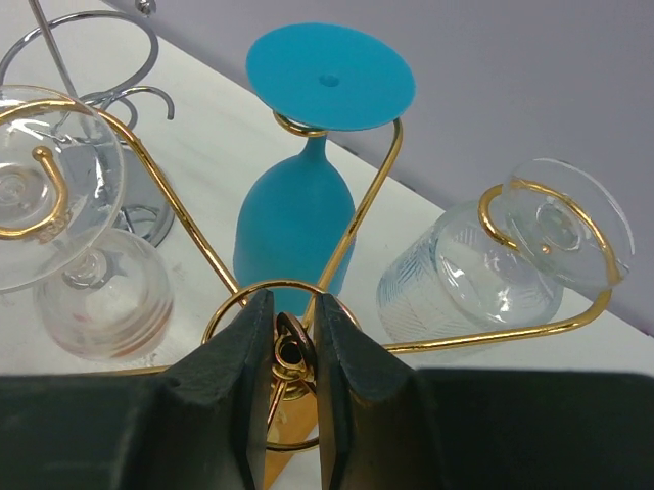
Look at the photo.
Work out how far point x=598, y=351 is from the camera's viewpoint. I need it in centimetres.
54.1 centimetres
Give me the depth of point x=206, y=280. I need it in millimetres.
481 millimetres
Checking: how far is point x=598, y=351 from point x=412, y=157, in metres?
0.320 metres
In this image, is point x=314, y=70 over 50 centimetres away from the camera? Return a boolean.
False
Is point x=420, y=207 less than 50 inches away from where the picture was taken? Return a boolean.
True
